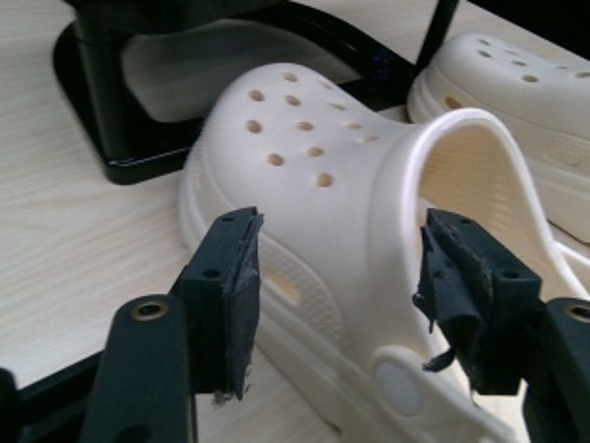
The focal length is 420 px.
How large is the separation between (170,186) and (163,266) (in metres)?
0.057

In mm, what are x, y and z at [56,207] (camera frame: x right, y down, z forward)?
(-124, -7, 218)

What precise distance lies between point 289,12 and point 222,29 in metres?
0.067

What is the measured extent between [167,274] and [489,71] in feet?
0.742

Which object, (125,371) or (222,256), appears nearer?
(125,371)

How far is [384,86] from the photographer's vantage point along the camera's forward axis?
33.0cm

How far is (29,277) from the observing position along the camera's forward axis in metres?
0.188

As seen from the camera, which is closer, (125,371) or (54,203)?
(125,371)

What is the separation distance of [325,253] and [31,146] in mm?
210

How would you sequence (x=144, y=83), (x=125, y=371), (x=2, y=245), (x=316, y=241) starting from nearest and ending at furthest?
(x=125, y=371)
(x=316, y=241)
(x=2, y=245)
(x=144, y=83)

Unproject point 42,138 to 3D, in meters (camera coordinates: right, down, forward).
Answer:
(-0.151, -0.050, 0.252)

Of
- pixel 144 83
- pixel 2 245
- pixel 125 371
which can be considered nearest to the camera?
pixel 125 371

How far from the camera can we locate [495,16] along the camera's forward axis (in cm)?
53.5

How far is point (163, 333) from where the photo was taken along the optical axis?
0.062 meters

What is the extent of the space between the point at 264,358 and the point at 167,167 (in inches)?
4.99

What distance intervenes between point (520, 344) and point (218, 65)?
0.325m

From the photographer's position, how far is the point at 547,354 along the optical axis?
6.3cm

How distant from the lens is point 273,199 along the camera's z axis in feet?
0.493

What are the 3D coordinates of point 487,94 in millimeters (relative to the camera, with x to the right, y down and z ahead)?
(121, -80, 256)

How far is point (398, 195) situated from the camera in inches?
4.25

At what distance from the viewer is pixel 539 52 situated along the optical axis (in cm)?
46.6

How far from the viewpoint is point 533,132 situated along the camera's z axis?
23.8cm
